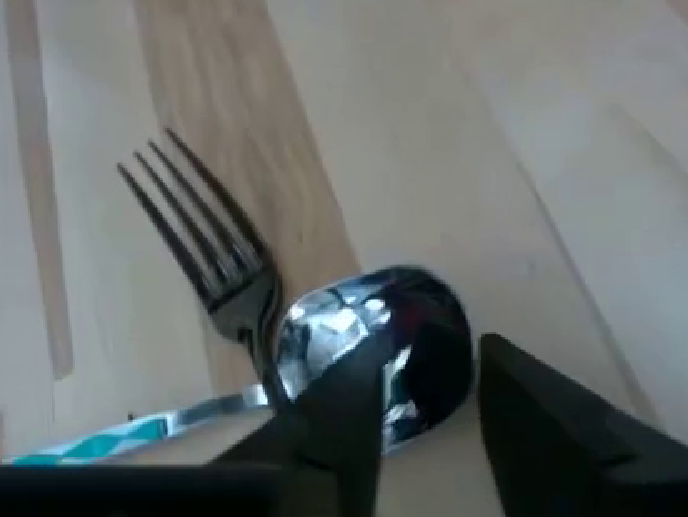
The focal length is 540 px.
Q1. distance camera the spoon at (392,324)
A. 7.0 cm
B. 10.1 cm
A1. B

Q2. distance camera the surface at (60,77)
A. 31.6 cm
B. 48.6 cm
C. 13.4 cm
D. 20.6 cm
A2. D

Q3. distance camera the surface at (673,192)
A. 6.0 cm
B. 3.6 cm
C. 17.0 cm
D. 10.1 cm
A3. D

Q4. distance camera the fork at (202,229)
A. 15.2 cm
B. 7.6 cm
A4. A

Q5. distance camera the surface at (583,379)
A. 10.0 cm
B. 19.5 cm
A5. A

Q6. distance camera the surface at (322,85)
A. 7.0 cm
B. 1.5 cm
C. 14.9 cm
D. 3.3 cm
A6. C

